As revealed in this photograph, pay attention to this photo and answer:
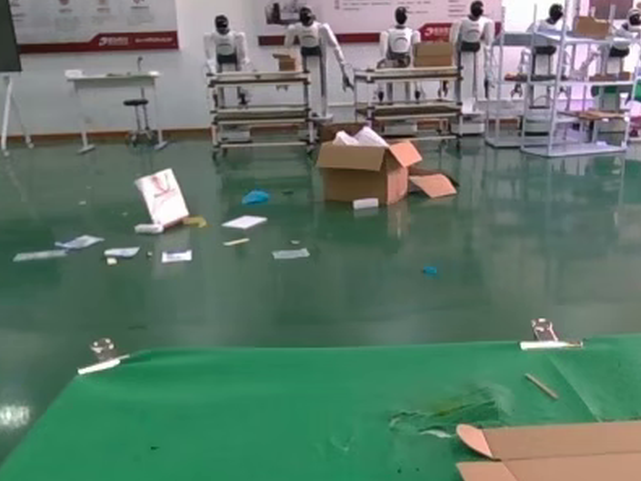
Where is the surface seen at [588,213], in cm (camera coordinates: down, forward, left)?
(-16.7, 389.4, -167.0)

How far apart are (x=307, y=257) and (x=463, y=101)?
10.204 ft

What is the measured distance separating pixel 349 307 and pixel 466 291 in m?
0.540

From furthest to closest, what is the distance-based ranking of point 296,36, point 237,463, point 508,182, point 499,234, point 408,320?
point 296,36 > point 508,182 > point 499,234 > point 408,320 > point 237,463

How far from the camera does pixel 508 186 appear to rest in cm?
452.6

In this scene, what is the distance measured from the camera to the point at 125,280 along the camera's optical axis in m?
3.166

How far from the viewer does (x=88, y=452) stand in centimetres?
60.8

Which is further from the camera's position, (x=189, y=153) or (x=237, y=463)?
(x=189, y=153)

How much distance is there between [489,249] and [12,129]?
16.340 feet

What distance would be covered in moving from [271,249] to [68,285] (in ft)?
3.410

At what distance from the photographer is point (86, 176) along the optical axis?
529.4cm

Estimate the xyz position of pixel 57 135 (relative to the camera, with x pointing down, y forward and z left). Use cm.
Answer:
(-100.9, 636.0, 254.2)

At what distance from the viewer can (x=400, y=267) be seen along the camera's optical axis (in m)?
3.167

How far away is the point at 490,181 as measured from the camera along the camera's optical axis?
183.96 inches

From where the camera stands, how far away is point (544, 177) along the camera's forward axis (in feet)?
15.557

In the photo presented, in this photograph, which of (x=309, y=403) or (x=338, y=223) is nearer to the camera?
(x=309, y=403)

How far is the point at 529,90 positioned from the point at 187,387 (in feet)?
17.793

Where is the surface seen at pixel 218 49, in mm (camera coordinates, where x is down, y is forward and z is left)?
(-1653, 5685, 881)

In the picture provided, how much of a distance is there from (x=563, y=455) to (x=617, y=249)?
10.096 ft

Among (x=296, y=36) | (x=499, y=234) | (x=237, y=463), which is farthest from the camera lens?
(x=296, y=36)

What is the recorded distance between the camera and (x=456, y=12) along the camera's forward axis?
590.5 centimetres

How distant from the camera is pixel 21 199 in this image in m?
4.683

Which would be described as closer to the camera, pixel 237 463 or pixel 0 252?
pixel 237 463
